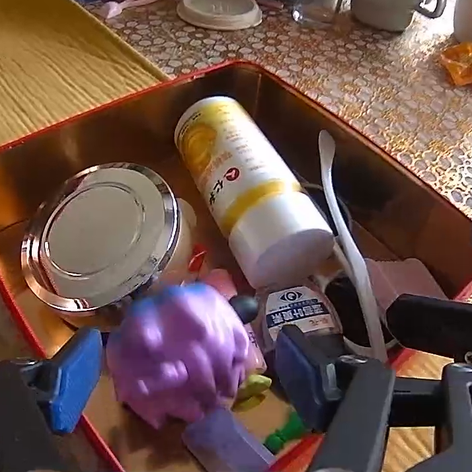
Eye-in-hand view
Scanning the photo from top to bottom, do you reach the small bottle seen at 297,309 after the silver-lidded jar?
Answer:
Yes
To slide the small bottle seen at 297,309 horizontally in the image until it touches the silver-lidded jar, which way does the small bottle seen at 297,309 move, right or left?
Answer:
Left
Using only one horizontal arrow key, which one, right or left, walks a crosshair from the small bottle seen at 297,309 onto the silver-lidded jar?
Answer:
Left
